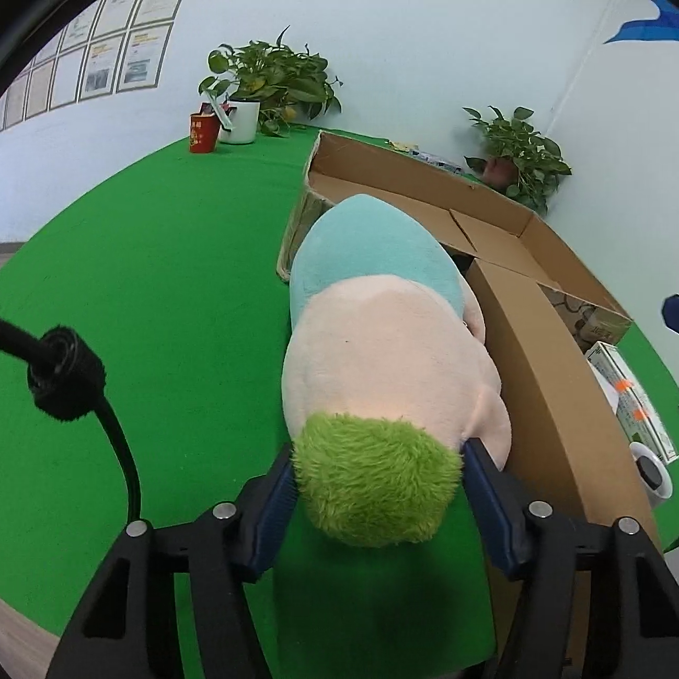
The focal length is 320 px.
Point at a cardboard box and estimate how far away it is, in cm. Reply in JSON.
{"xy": [469, 218], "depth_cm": 56.0}
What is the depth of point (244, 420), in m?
0.162
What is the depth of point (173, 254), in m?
0.230
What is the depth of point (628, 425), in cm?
27.3
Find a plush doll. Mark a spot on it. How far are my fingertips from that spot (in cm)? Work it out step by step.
Where the fingertips would meet: at (380, 446), depth ≈ 13.1 cm
Plush doll: at (391, 376), depth ≈ 10.8 cm
Forward = object depth − fingertip depth = 10.8 − 13.1 = -2.3 cm
Right of the fingertips ≈ 0.4 cm
Down from the fingertips ≈ -3.0 cm
Total distance = √(forward² + right² + down²) = √((-2.3)² + 0.4² + (-3.0)²) = 3.8 cm
